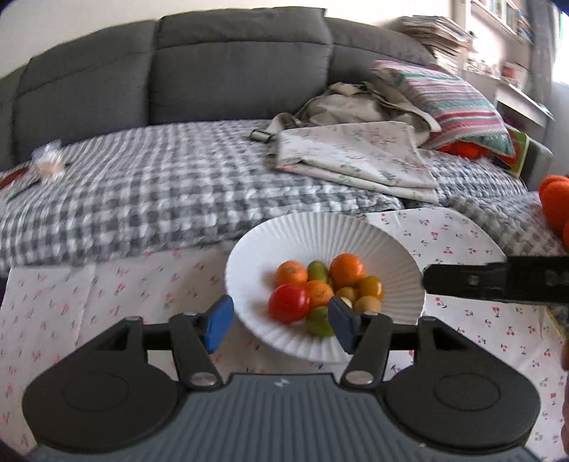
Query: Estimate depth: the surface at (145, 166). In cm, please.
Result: 40.9 cm
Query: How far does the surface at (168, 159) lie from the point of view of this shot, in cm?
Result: 44.4 cm
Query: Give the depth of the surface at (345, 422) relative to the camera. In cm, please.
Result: 4.5 cm
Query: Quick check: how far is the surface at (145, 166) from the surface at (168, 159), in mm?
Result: 49 mm
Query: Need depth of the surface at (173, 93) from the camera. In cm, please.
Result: 67.3 cm
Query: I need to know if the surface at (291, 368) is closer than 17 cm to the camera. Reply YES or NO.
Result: NO
